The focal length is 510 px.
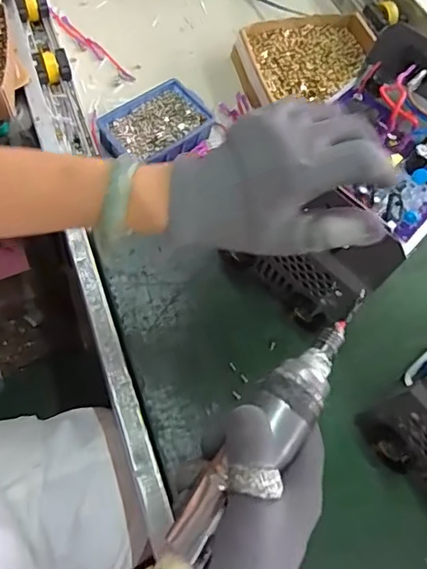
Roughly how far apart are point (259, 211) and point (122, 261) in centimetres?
27.1

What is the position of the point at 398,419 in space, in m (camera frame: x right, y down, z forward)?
(0.146, 0.104, 0.472)

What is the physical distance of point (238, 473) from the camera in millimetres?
325

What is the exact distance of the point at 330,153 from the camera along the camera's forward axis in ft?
1.01

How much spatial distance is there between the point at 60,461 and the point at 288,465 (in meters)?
0.31

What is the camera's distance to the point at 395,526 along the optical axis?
19.88 inches

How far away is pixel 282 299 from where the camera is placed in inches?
21.36

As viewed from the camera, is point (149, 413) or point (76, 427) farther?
point (76, 427)

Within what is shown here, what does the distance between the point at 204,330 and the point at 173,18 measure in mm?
584

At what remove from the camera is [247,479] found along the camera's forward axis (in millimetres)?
322

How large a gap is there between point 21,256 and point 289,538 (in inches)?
31.37

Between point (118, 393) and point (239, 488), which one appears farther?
point (118, 393)

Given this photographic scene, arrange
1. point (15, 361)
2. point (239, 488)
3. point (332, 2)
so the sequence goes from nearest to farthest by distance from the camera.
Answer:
point (239, 488), point (332, 2), point (15, 361)

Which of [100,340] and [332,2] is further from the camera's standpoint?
[332,2]

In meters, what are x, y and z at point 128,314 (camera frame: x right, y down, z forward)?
(-0.091, 0.028, 0.546)

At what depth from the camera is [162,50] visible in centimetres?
79.8

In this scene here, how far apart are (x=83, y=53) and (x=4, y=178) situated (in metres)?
0.53

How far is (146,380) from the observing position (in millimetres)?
526

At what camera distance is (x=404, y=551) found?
0.50m

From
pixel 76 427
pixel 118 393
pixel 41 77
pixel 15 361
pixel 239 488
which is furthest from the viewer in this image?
pixel 15 361

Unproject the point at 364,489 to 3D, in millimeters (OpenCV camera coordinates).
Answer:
(126, 172, 514)

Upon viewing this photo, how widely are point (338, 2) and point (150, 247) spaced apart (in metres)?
0.65

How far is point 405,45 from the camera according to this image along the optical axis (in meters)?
0.50
